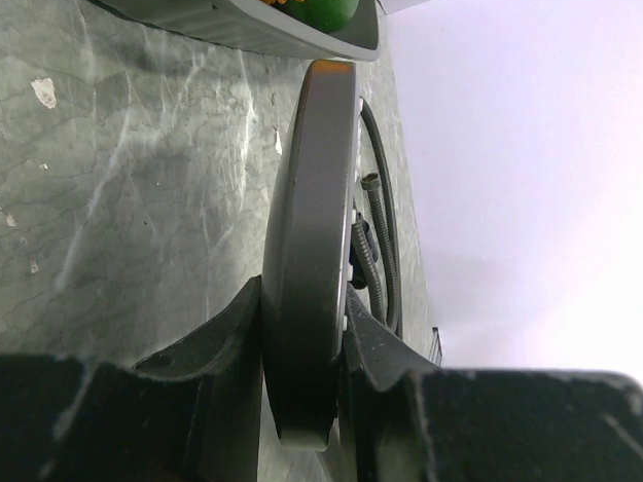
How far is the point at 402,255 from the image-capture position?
687 mm

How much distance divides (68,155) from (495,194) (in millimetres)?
836

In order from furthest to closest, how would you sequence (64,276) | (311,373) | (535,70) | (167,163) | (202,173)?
(535,70) → (202,173) → (167,163) → (64,276) → (311,373)

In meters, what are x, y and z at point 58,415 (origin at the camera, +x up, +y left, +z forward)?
(-0.014, 0.021, 0.032)

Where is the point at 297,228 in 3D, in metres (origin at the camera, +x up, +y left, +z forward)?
(0.003, 0.005, 0.090)

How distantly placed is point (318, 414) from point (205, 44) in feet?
0.704

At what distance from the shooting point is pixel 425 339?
32.12 inches

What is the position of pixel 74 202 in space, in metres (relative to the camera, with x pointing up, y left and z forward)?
(0.014, 0.089, 0.145)

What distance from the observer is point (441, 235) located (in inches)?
35.42

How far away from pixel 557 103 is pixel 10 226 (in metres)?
0.888

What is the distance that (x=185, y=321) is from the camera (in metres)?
0.190

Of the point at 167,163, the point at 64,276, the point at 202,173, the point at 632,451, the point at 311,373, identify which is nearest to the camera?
the point at 632,451

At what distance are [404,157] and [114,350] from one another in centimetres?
76.3

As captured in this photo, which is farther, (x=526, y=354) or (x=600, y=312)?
(x=526, y=354)

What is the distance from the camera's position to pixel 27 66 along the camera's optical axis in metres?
0.135

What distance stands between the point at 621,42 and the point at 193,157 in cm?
84.8

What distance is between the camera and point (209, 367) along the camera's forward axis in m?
0.071

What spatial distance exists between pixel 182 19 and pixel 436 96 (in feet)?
2.517

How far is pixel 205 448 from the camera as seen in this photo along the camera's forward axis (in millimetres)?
61

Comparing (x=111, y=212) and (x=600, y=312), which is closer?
(x=111, y=212)

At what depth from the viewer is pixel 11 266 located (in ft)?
0.403

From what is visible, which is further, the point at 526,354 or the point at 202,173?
the point at 526,354

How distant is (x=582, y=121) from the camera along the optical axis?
2.491ft
